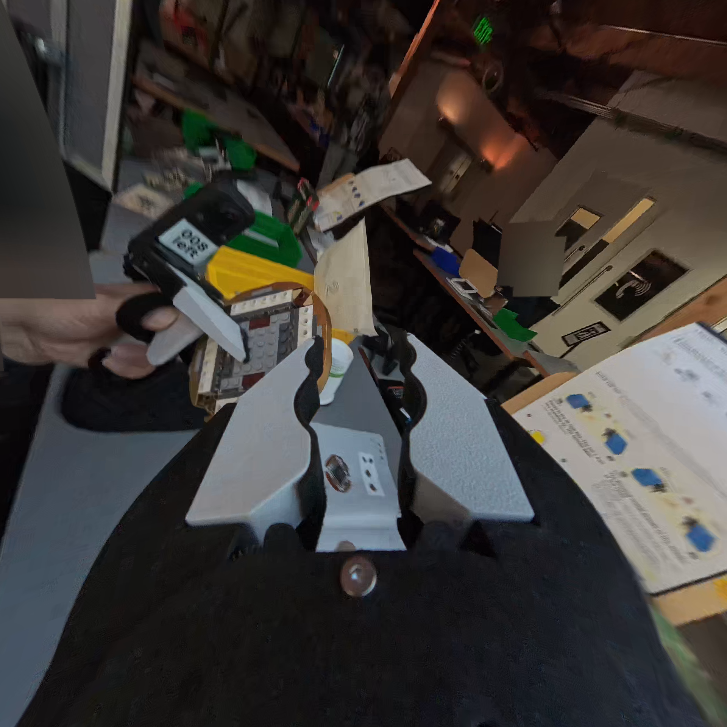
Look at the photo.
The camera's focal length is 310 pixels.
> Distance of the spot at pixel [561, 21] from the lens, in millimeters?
4045mm
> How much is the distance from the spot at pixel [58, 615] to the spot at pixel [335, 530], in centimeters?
30cm
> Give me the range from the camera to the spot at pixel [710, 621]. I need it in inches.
98in
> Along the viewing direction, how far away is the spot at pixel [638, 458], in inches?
17in
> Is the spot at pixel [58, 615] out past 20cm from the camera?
yes
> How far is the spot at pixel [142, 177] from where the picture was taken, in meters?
0.89m
